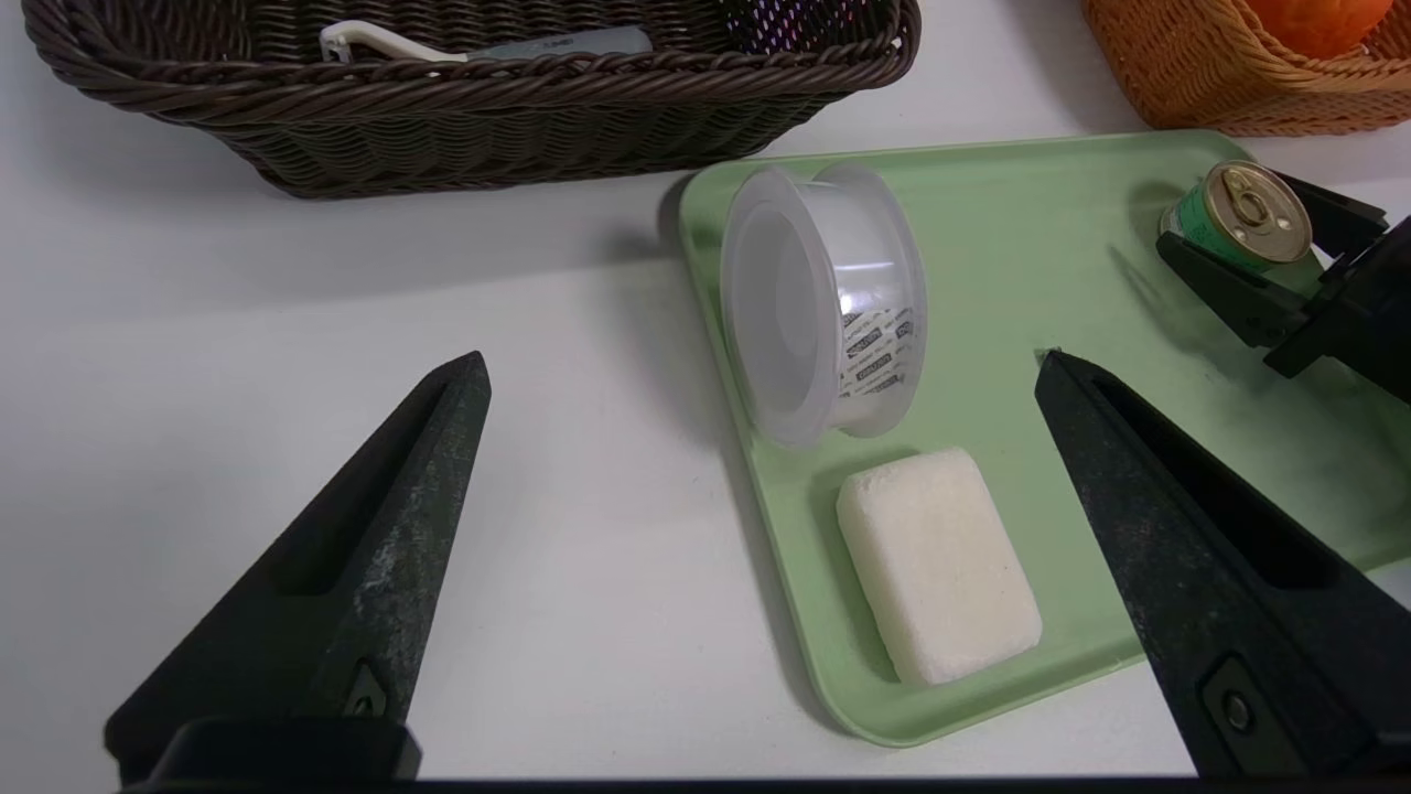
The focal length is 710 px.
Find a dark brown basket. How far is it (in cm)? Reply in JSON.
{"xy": [475, 99], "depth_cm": 23.0}
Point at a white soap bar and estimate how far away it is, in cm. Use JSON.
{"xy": [937, 561], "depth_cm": 27.6}
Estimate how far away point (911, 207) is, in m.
0.38
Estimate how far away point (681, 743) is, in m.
0.26
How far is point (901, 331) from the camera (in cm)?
23.8
